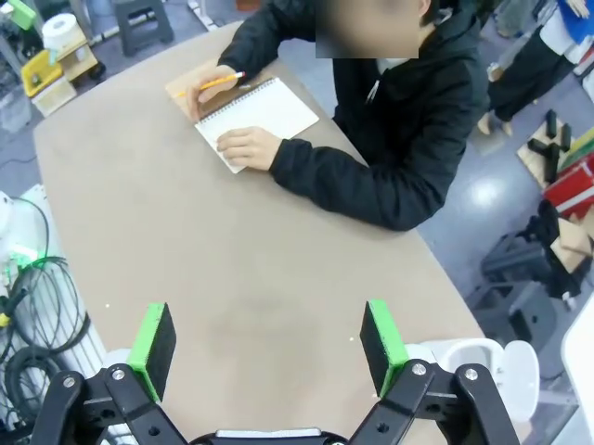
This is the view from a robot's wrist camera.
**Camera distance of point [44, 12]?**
1252 millimetres

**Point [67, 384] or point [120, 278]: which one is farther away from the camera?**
Point [120, 278]

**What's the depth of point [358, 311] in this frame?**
560 millimetres

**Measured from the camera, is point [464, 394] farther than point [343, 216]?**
No

